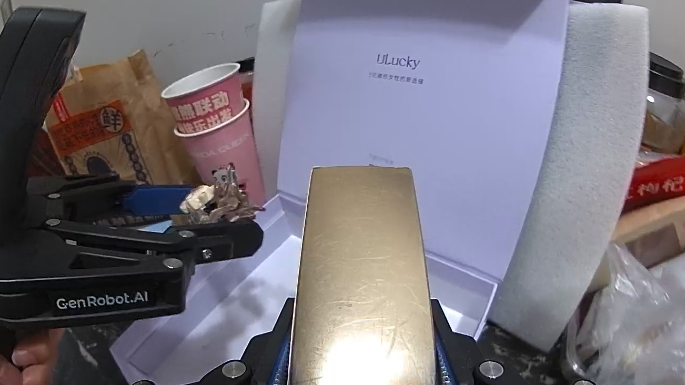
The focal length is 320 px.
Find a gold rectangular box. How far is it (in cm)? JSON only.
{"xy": [362, 340], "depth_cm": 8.9}
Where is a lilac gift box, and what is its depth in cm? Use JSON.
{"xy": [426, 60], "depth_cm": 19.9}
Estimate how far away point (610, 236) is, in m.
0.15
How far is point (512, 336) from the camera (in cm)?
23.9
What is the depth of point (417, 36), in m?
0.20
